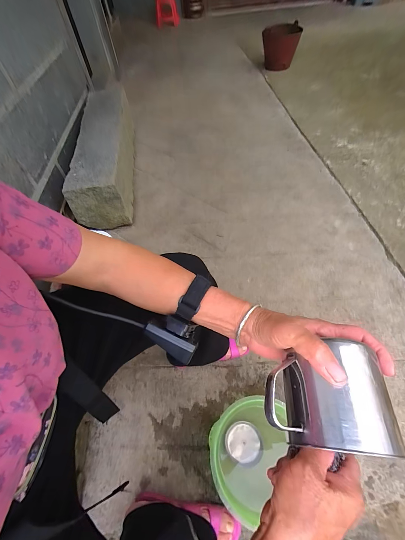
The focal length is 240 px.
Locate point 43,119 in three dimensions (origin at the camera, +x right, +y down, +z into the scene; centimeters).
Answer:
(-69.6, -65.9, 103.2)

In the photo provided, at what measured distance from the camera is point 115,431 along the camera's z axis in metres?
0.643

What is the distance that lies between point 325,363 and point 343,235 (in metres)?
0.938

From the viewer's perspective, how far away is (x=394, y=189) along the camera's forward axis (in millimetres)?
1154

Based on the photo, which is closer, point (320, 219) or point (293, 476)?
point (293, 476)

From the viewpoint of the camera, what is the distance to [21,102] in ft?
2.935

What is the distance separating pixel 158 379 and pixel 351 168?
4.632 ft

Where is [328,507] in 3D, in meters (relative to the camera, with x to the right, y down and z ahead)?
(0.104, 0.196, 0.195)

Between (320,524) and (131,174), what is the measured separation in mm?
1506

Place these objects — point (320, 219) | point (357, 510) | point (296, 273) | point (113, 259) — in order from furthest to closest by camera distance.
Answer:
point (320, 219) > point (296, 273) > point (113, 259) > point (357, 510)

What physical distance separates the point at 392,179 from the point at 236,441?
1.401 m

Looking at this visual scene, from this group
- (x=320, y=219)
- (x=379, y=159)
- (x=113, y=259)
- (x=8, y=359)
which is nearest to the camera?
(x=8, y=359)

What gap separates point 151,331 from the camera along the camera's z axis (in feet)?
0.958

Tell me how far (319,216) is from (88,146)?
3.549ft

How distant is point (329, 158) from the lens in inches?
54.19

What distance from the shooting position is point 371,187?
3.870 feet

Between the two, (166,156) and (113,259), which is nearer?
(113,259)

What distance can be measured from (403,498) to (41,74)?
189.7 centimetres

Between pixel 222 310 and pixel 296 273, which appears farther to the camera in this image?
pixel 296 273

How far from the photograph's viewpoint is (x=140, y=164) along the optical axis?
1380 mm

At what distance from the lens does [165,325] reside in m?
0.297

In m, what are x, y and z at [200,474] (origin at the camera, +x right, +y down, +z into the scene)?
(-0.005, 0.510, 0.589)

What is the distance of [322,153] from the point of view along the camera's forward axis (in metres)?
1.406
